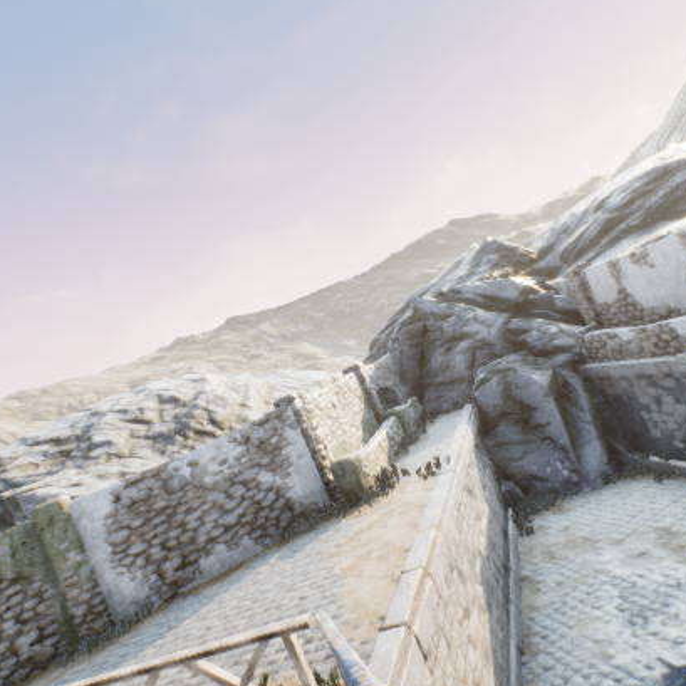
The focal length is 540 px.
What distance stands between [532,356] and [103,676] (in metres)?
16.6

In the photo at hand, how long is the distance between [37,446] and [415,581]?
64.0 feet

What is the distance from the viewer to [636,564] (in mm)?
11767

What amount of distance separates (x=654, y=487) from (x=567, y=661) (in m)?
7.02

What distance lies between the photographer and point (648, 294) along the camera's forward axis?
15.4m

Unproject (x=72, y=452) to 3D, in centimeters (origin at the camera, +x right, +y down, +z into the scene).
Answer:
(-979, 396, 2003)

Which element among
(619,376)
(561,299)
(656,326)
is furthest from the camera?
(561,299)

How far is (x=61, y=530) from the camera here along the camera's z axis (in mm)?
12255

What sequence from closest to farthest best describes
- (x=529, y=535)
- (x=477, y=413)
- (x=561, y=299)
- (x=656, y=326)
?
1. (x=656, y=326)
2. (x=529, y=535)
3. (x=477, y=413)
4. (x=561, y=299)

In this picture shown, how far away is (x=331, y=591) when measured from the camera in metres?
9.00

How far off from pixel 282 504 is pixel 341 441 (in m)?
2.96

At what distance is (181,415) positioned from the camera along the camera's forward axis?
21.8 m

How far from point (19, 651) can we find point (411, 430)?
41.5ft

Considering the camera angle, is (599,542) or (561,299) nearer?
(599,542)

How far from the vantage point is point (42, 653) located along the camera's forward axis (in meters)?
12.0

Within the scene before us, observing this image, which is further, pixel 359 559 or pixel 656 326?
pixel 656 326

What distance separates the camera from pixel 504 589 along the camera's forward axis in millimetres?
12033

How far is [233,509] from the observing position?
1339cm

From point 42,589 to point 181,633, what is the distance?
4.01m

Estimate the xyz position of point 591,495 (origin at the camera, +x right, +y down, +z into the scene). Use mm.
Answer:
(7555, 4623, 16141)

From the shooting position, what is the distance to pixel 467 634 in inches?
336

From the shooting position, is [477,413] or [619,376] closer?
[619,376]

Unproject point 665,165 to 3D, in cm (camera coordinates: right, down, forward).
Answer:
(1661, -914, 2681)
